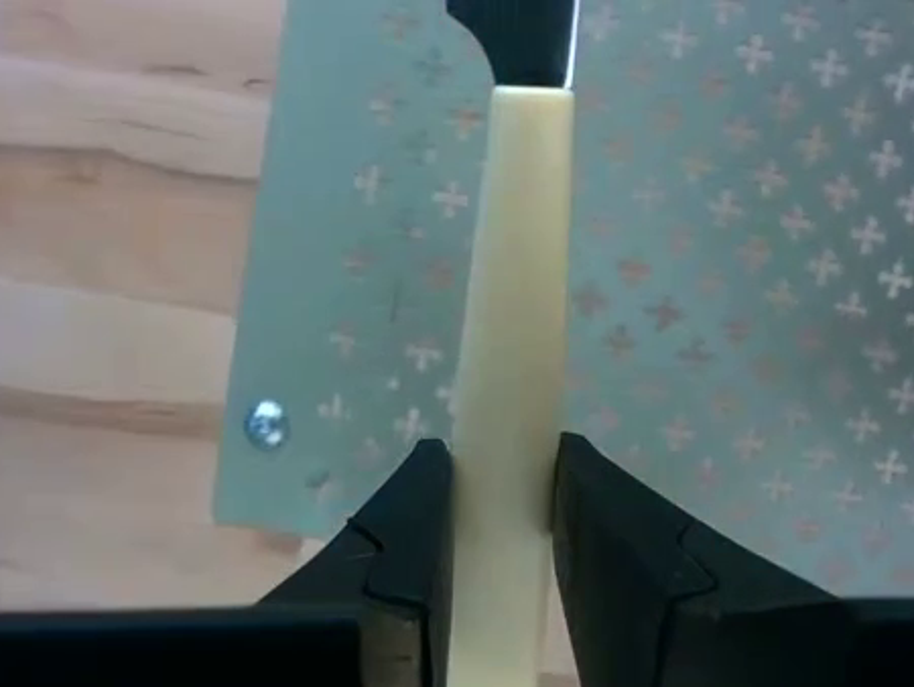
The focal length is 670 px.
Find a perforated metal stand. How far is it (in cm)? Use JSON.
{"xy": [780, 305], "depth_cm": 13.8}
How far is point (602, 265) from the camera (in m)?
0.14
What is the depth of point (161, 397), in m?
0.27
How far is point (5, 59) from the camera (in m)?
0.26
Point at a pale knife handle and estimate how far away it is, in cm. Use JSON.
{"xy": [512, 348], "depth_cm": 10.4}
